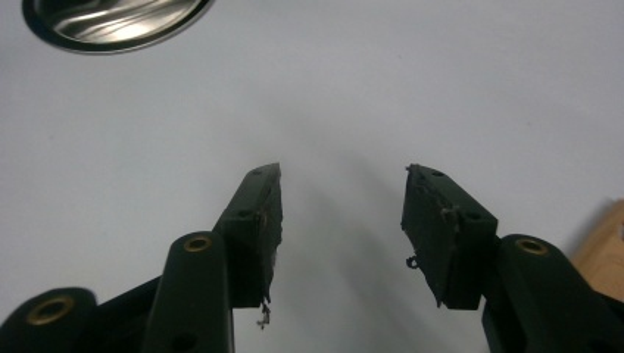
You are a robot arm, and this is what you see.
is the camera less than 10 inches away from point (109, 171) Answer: Yes
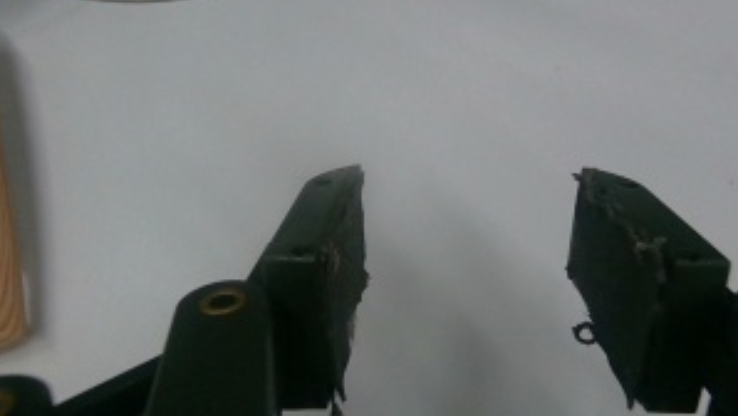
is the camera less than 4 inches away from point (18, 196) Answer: No
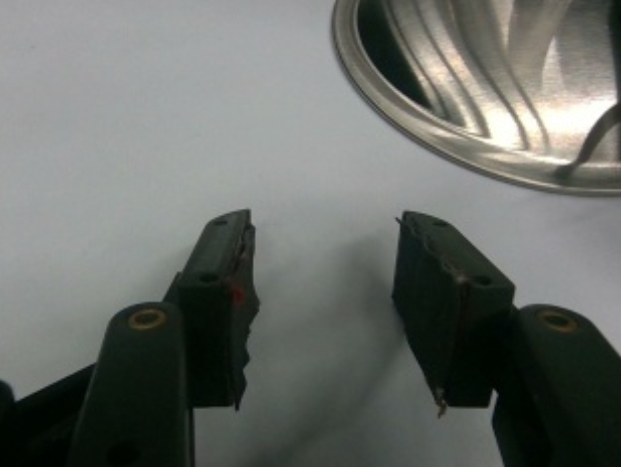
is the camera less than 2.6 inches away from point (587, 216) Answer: No
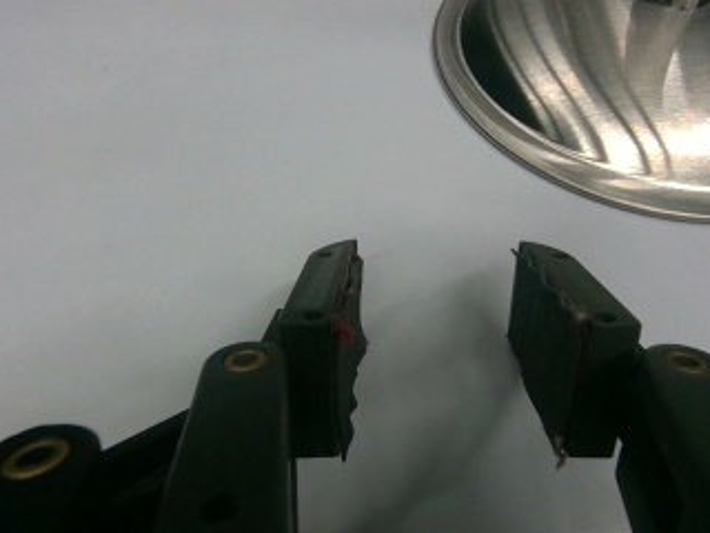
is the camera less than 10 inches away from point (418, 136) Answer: Yes
